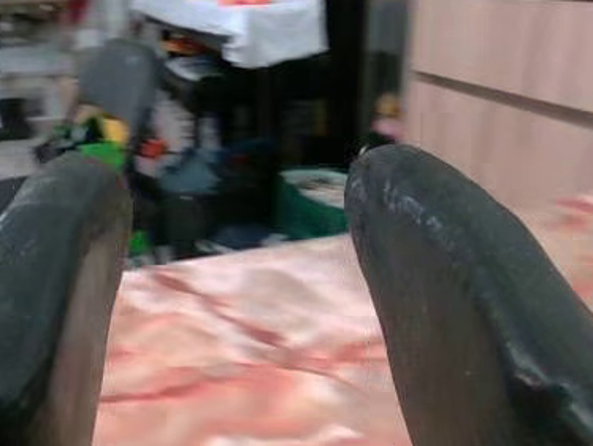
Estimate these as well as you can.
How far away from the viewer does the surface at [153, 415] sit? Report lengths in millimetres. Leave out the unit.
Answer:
305
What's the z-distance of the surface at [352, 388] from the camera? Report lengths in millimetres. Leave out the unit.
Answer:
333
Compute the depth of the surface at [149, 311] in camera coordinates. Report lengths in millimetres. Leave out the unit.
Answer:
395
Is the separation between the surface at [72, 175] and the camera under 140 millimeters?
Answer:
Yes.
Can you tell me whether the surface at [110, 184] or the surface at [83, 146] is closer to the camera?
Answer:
surface at [110, 184]
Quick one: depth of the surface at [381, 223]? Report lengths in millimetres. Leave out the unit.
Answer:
90
